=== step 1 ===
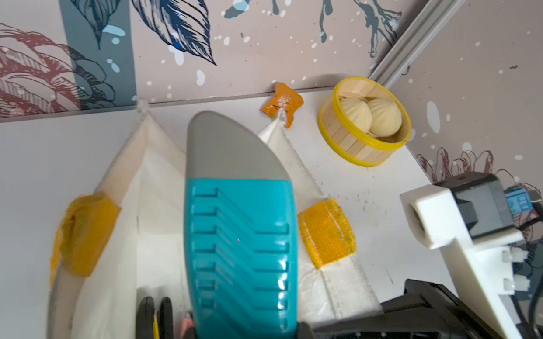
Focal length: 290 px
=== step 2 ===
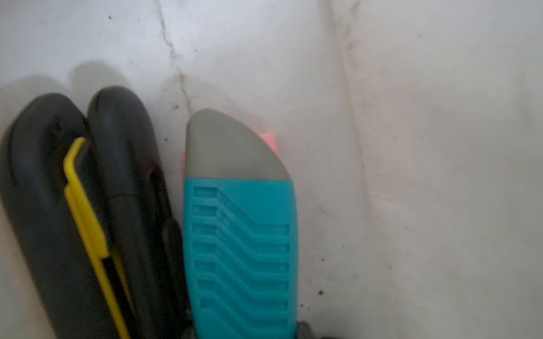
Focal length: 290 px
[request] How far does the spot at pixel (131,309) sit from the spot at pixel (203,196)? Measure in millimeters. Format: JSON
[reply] {"value_mm": 40}
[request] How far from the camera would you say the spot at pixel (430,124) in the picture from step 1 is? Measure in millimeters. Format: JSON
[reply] {"value_mm": 688}
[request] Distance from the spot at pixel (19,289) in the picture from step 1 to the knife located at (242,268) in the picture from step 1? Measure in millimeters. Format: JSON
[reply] {"value_mm": 352}
